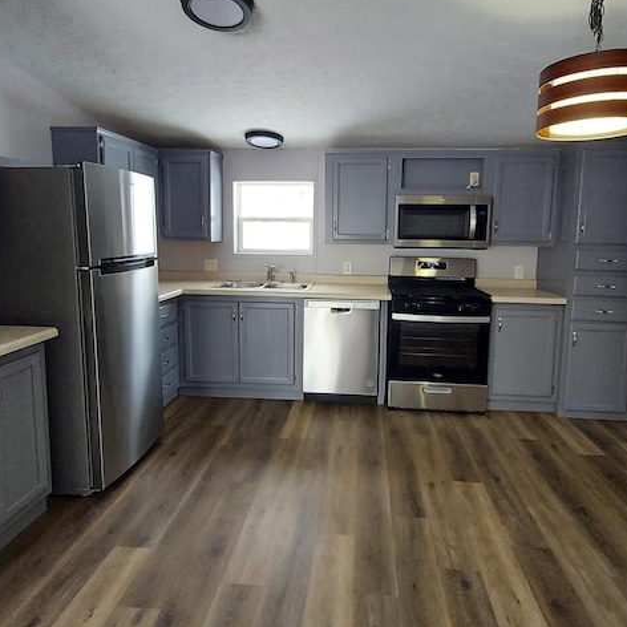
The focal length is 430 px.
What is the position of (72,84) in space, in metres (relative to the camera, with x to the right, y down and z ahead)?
(-1.58, -1.51, 2.76)

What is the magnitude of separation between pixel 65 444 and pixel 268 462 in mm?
1093

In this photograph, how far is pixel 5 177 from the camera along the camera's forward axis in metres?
2.07

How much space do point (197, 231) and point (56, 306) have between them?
64.2 inches

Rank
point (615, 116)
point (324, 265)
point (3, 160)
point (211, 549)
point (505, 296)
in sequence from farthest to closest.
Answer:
point (324, 265), point (505, 296), point (3, 160), point (211, 549), point (615, 116)

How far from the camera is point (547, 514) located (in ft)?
7.18

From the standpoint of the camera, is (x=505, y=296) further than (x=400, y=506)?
Yes

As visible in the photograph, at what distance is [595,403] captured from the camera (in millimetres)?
3269

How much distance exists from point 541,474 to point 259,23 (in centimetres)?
292

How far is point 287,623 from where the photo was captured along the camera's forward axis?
5.31 feet

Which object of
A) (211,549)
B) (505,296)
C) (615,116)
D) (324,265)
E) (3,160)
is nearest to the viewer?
(615,116)

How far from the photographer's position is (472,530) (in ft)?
6.82

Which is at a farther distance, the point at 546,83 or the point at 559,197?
the point at 559,197

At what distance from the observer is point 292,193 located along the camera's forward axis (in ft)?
12.7

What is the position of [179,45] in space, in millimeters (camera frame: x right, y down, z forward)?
(-733, -1478, 2271)

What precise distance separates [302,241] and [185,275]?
115 centimetres

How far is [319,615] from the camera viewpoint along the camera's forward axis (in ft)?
5.40

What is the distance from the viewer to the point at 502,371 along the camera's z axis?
3.34 m

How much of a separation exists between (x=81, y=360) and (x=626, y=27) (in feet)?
10.4

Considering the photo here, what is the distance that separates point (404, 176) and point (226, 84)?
161cm

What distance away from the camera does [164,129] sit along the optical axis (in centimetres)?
333

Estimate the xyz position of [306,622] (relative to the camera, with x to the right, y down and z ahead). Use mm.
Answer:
(-22, 1087, 1620)

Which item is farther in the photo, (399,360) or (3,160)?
(399,360)
